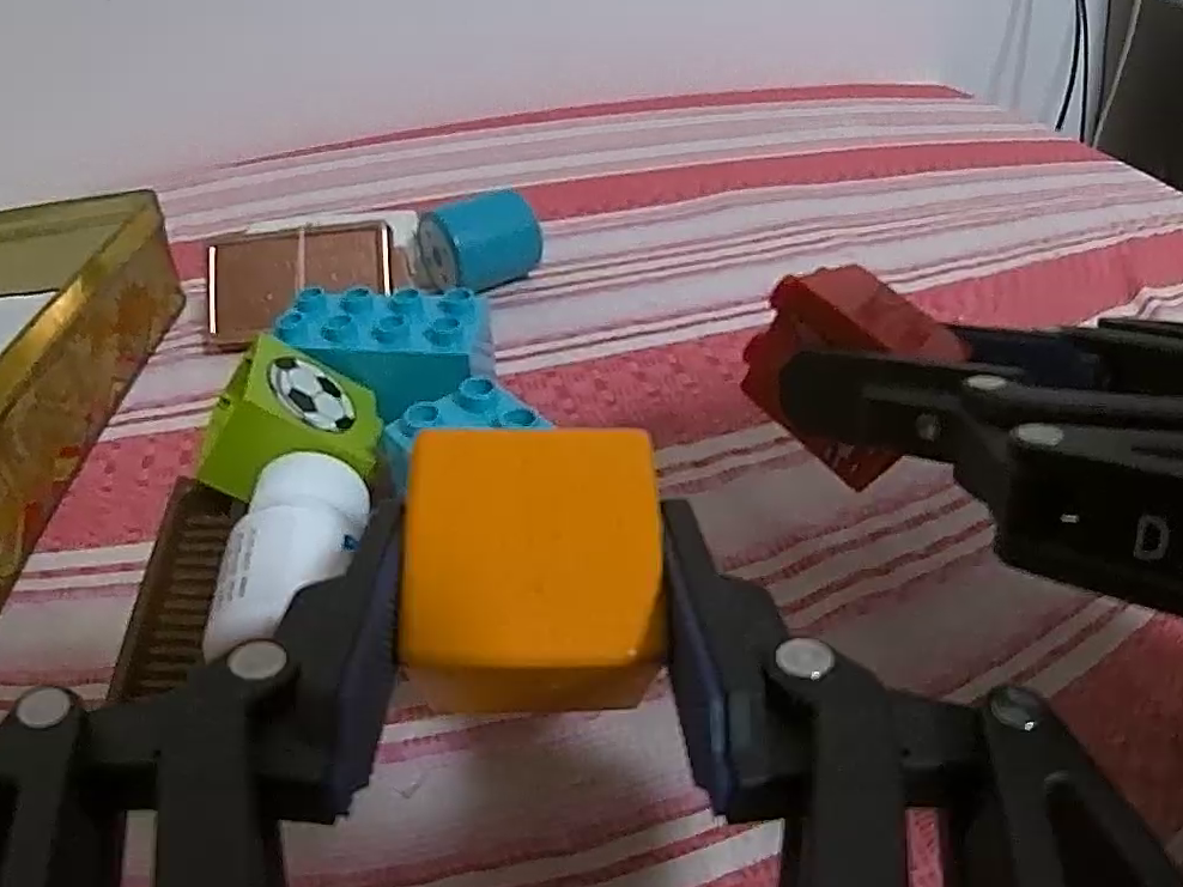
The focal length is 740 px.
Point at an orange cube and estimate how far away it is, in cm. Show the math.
Position in the image: (531, 566)
Opposite edges: (402, 570), (662, 570)
Span in pixels = 662 − 402 = 260 px
Real span ≈ 3.4 cm
Depth = focal length × real span / span in pixels = 740 × 3.4 / 260 = 9.7 cm
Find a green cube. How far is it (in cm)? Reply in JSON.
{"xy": [289, 429], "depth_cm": 17.5}
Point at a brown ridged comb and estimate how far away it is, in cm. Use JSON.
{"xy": [181, 584], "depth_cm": 16.2}
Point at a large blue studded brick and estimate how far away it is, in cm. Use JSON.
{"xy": [396, 345], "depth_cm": 20.8}
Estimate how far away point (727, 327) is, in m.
0.257
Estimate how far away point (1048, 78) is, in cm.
67.8
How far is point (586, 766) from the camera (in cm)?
13.4
